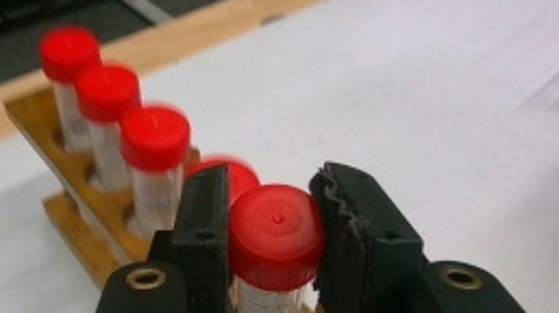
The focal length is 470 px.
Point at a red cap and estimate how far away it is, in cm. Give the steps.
Pixel: (277, 231)
Edges: (276, 185), (276, 290)
Size in the image = 290 − 185 = 105 px
Real size ≈ 2.0 cm
Distance from the camera = focal length × real size ÷ size in the image = 470 × 2.0 ÷ 105 = 9.0 cm
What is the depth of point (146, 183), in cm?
14.6
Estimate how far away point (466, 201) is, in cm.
30.2
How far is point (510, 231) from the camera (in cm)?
28.5
